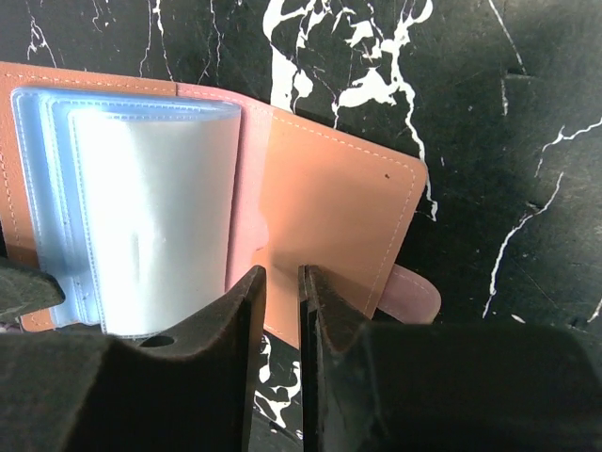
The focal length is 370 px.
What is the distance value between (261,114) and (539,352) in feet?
0.403

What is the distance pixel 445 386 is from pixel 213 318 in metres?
0.065

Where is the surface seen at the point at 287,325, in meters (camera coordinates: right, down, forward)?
(-0.007, 0.044, 0.170)

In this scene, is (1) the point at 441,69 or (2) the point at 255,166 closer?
(1) the point at 441,69

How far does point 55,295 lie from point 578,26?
175mm

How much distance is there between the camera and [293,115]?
133 mm

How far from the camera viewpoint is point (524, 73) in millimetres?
97

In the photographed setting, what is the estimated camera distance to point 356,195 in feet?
0.423

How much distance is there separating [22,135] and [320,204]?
0.321ft

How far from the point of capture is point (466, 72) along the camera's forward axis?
103 millimetres

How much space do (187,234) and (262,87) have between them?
0.061m

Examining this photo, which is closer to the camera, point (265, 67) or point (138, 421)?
point (138, 421)

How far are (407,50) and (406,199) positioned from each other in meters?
0.045

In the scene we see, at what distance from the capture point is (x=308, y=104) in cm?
13.0

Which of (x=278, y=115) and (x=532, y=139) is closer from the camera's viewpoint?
(x=532, y=139)

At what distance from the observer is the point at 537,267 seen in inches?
4.46

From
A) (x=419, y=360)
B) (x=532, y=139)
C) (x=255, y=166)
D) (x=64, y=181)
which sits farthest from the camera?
(x=255, y=166)

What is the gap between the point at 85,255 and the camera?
134 mm

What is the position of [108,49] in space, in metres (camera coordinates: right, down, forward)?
(-0.088, -0.082, 0.166)

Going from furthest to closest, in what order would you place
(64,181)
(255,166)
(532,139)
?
1. (255,166)
2. (64,181)
3. (532,139)

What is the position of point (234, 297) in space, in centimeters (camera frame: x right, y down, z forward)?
(-1.9, 1.9, 10.5)

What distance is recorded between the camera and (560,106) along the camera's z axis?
0.096 m

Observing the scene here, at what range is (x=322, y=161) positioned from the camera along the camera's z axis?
0.131m
